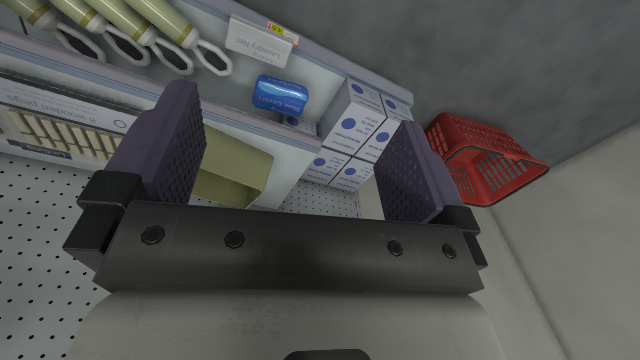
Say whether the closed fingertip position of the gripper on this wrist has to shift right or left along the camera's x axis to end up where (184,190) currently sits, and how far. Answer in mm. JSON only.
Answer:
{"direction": "left", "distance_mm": 45}

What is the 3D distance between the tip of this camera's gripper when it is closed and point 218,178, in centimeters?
49.0

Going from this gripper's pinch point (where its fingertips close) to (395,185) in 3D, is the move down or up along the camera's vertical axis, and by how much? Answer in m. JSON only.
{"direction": "down", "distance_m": 0.027}

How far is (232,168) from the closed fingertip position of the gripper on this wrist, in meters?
0.381

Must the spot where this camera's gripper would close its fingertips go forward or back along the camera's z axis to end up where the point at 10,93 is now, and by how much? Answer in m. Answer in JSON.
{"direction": "forward", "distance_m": 0.251}

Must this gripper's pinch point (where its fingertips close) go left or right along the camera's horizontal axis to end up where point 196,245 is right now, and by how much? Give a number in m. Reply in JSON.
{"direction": "left", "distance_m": 0.019}

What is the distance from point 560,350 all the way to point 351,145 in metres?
1.340

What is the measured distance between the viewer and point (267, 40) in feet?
1.879

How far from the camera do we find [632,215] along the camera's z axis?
3.354 feet

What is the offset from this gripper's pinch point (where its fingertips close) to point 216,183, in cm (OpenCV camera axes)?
(-22.0, 3.2, 42.5)

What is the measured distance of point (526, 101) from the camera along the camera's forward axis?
95.9cm

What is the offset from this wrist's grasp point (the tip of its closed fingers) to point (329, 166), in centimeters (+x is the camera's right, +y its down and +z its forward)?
(4.0, -1.9, 67.4)

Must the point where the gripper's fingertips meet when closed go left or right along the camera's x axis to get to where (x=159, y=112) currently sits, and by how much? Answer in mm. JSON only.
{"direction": "left", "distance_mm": 47}

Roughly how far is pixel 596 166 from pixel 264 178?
1.534 meters

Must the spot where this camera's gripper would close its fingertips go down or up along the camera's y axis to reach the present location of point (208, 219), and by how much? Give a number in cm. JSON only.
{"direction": "down", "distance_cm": 3.4}

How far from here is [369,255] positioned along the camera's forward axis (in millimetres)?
67

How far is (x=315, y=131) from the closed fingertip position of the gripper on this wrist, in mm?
654

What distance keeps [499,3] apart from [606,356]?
4.548 feet

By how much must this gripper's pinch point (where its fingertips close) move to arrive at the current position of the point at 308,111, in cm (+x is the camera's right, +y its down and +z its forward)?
(-2.6, -18.6, 63.9)

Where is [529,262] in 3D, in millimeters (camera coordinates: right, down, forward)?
(1084, 427, 1291)
